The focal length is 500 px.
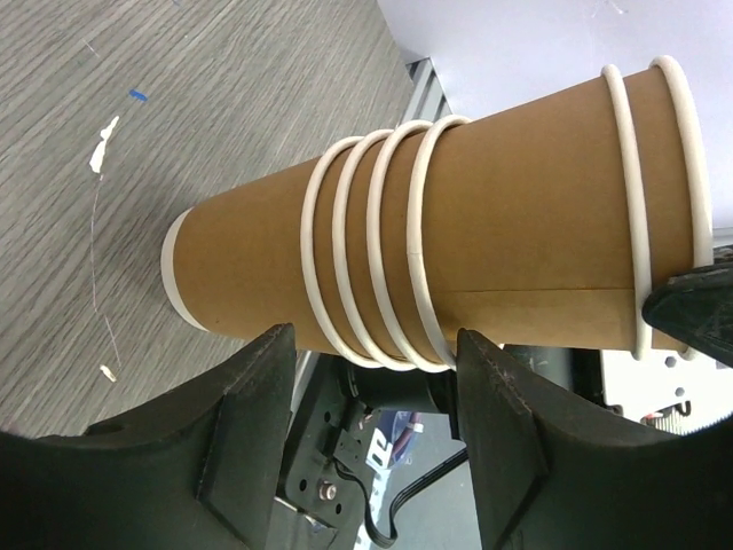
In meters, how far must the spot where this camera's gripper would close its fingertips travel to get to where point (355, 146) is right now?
0.068

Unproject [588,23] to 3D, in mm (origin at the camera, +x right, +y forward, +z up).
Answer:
(193, 422, 219)

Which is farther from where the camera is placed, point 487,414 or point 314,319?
point 314,319

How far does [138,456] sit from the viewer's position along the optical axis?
0.053m

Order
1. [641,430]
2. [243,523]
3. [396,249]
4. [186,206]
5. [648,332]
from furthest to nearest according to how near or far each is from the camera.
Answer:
[186,206]
[396,249]
[648,332]
[243,523]
[641,430]

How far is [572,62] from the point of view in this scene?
1.482 feet

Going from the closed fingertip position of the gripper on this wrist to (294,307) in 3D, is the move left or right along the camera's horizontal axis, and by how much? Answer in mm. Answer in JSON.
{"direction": "left", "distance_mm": 27}

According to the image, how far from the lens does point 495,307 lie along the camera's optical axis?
0.134 metres

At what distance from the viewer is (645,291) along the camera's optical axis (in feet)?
0.362

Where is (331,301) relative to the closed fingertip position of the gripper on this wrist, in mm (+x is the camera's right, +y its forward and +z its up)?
(-13, 10, 10)

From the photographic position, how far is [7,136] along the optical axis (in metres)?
0.168

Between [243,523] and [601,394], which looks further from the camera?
[601,394]

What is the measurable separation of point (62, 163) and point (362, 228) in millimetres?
117

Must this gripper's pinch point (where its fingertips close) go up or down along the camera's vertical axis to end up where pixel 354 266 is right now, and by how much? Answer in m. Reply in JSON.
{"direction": "up", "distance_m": 0.021}

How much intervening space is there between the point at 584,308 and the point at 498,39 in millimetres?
409

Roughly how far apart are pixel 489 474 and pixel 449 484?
15.21 inches

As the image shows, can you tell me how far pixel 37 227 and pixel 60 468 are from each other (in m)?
0.159

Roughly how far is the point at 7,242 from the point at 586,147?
17.9 cm

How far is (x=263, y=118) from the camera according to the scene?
277 millimetres

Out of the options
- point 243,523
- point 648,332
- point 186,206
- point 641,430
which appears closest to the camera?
point 641,430

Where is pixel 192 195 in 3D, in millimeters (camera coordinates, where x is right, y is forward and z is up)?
(-80, 231, 37)

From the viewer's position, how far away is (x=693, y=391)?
24.7cm

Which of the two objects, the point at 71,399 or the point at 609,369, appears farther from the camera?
the point at 609,369

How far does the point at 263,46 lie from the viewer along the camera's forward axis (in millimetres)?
281

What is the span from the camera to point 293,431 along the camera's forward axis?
0.904ft

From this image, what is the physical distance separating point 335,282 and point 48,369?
106 mm

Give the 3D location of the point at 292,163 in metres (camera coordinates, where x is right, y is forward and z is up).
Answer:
(-0.044, 0.295, 0.066)
